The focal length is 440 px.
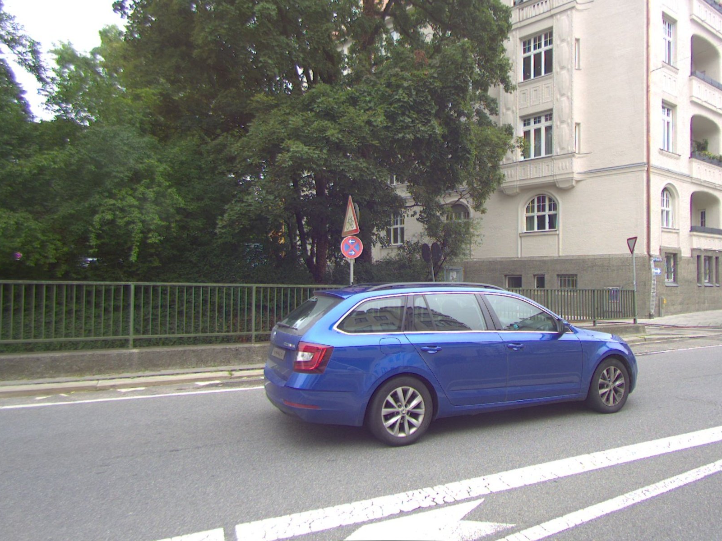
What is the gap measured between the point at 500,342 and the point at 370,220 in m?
9.16

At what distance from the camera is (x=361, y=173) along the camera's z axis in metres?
9.89

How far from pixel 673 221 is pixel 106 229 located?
23.5 meters

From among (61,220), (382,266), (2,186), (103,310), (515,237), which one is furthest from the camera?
(515,237)

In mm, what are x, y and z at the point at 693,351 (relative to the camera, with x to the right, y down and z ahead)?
(7190, 1695, 9111)

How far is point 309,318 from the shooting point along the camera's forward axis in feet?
13.0

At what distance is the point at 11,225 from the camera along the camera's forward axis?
37.6 feet

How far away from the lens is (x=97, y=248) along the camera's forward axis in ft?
40.1

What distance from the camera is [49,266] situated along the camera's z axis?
12.3m

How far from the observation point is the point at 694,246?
70.7ft

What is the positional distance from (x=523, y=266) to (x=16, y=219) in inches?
800

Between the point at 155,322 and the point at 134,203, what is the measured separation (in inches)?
133

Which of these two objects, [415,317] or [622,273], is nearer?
[415,317]

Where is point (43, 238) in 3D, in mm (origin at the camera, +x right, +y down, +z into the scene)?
(-7531, -733, 11148)

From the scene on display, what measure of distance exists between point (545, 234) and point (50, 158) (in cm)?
2004

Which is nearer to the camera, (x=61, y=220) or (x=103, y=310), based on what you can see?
(x=61, y=220)

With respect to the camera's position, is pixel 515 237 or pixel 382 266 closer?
pixel 382 266

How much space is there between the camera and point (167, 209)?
11.5 meters

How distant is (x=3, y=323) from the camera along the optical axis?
1148 cm

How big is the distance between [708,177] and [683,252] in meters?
4.68

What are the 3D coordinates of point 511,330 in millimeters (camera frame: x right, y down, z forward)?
(1584, 610, 4559)

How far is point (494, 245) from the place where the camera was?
24.0 m

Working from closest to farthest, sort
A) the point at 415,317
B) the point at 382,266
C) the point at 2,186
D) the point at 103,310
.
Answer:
the point at 415,317
the point at 2,186
the point at 103,310
the point at 382,266
